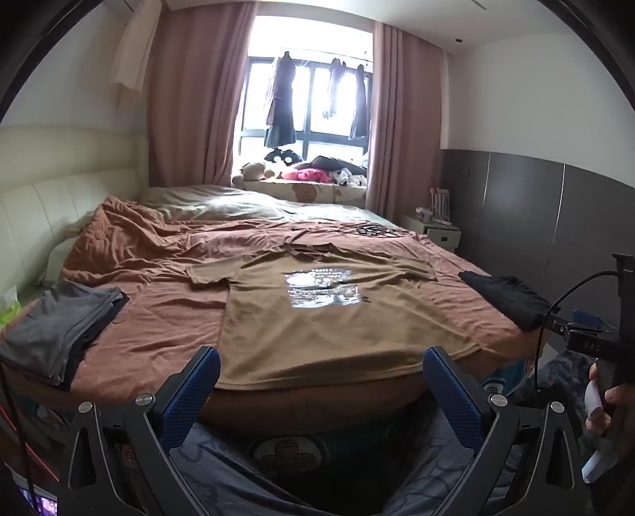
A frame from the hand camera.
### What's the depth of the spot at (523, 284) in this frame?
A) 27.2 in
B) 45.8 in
A

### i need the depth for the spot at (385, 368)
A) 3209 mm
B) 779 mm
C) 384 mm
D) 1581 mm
C

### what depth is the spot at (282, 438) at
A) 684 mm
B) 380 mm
B

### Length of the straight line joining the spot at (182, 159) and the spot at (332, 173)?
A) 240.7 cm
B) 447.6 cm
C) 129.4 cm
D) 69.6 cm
C

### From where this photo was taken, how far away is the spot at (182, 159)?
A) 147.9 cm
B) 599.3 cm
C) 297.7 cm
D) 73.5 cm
A

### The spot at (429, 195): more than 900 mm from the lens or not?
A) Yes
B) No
A

